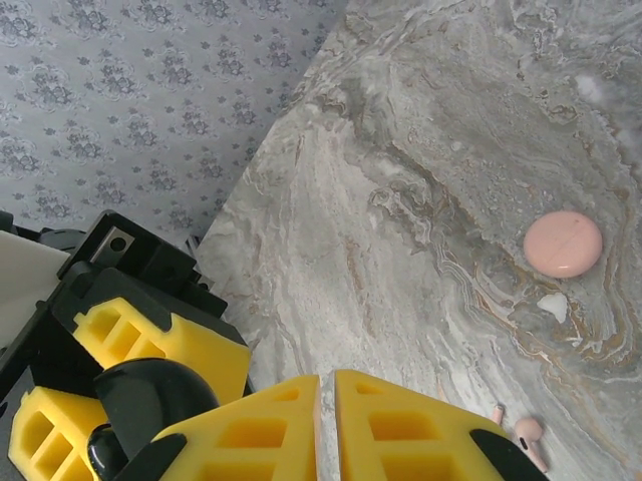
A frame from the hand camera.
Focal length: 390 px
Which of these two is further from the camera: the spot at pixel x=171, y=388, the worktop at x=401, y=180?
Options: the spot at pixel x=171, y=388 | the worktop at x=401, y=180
the worktop at x=401, y=180
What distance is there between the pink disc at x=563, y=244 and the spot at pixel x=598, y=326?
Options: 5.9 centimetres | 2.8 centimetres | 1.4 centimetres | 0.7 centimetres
5.9 centimetres
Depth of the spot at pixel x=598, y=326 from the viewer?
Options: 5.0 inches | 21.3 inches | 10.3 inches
10.3 inches
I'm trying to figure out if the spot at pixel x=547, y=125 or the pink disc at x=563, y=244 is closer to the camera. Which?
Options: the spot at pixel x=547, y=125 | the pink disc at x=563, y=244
the pink disc at x=563, y=244
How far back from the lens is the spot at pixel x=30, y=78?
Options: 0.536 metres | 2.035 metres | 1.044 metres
0.536 metres
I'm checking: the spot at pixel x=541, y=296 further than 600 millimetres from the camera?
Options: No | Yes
No
